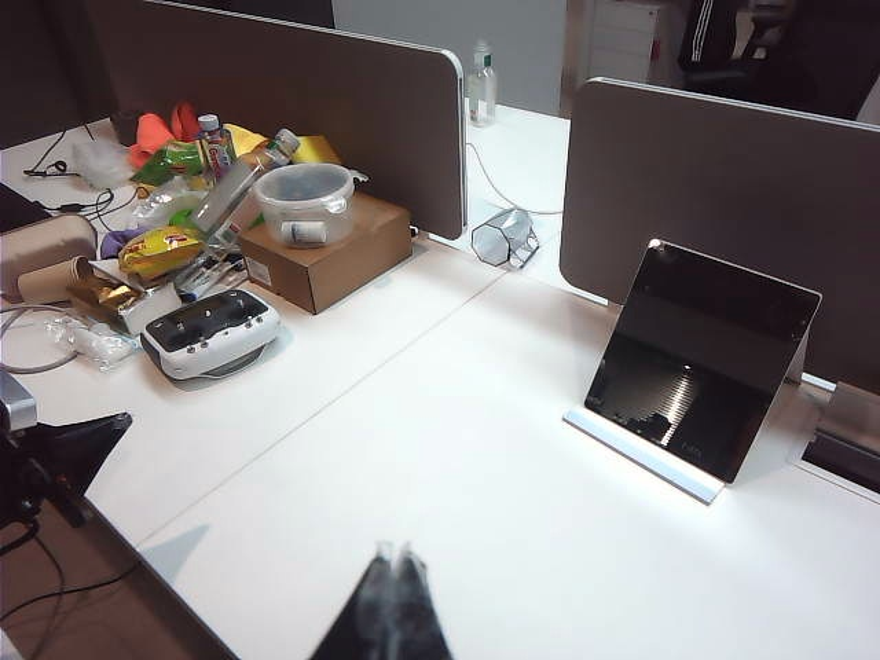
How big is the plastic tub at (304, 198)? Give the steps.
Actual size: about 13.2 cm
Opposite edges: (260, 205), (348, 205)
Size in pixels = 348 - 260 = 88 px
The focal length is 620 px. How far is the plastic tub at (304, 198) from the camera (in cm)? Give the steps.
Depth = focal length * actual size / size in pixels = 620 * 13.2 / 88 = 93.0 cm
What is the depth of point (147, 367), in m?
0.910
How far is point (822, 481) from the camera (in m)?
0.709
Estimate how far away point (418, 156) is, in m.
1.053
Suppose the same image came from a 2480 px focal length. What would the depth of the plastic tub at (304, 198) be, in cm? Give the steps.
Depth = focal length * actual size / size in pixels = 2480 * 13.2 / 88 = 372.0 cm
